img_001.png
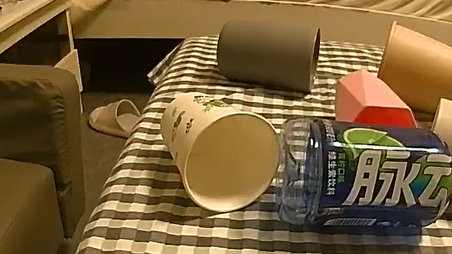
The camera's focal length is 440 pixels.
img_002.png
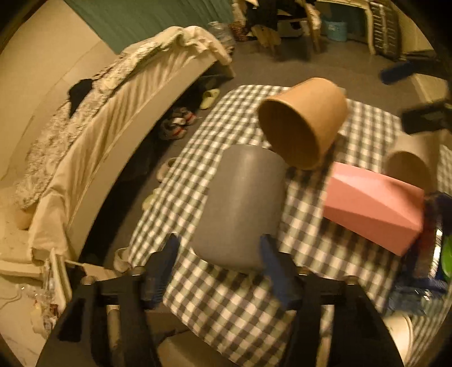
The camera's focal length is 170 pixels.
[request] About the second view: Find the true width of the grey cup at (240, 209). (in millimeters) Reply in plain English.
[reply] That'd be about 63 mm.
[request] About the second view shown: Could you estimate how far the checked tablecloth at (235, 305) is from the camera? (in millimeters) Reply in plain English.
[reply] Its depth is about 147 mm.
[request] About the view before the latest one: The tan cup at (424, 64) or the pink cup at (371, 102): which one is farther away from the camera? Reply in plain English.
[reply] The tan cup sits farther back.
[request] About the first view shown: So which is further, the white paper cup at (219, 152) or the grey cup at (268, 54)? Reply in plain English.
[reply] The grey cup is more distant.
